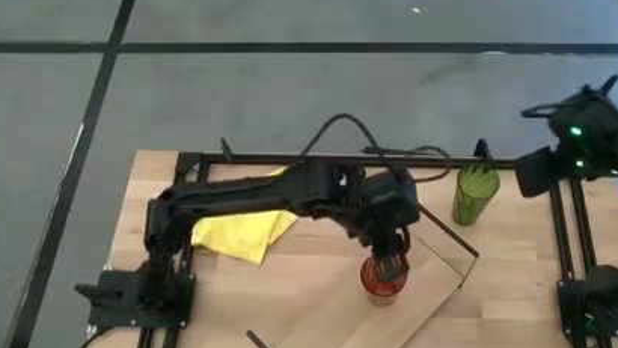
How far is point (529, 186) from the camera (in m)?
0.708
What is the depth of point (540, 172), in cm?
70.6
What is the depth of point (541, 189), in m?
0.710
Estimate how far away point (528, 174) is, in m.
0.702
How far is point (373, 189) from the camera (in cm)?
66.5
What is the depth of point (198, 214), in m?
0.658
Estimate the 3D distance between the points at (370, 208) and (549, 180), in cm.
27.2
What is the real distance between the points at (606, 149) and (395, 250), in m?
0.325
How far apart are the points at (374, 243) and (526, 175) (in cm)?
25.6
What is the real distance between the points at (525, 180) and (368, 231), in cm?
24.5
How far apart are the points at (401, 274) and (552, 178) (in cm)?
27.2
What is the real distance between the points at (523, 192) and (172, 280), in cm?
65.6
